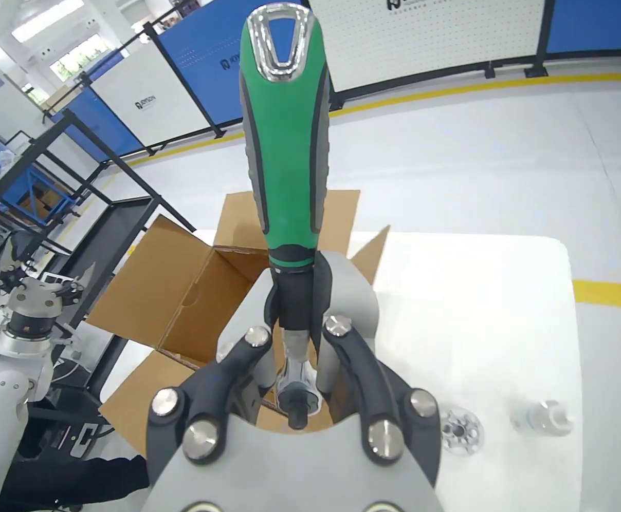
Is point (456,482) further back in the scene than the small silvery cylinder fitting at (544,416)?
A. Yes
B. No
A
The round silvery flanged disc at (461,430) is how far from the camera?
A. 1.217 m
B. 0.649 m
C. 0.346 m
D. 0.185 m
C
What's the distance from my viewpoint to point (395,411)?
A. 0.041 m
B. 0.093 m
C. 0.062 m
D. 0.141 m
C
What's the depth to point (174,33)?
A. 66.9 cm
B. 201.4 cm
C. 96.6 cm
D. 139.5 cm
B
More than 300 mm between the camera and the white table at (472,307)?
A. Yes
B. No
A
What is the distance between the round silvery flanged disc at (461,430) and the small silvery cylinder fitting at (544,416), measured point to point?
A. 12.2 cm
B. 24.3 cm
A
